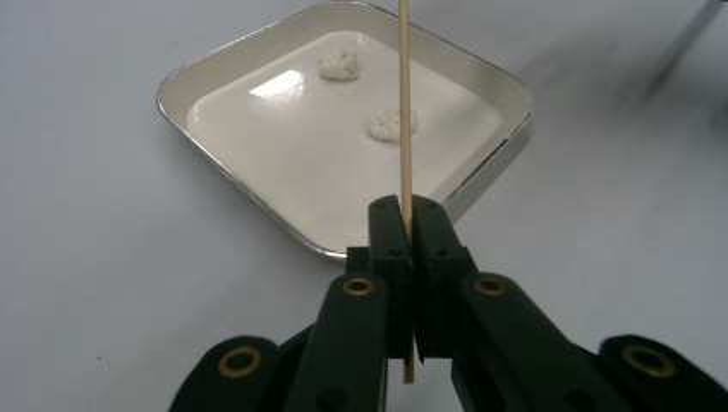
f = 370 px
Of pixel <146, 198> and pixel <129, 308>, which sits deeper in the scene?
Pixel <146, 198>.
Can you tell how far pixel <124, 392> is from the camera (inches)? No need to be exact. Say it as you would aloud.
Five inches.
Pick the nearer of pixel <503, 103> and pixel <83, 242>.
Pixel <83, 242>.
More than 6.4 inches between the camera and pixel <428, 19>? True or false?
True.
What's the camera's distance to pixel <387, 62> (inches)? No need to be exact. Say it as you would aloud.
Nine inches.
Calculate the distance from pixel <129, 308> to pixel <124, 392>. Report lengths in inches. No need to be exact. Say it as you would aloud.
One inch.
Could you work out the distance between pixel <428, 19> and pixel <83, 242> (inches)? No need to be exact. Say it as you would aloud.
Ten inches.
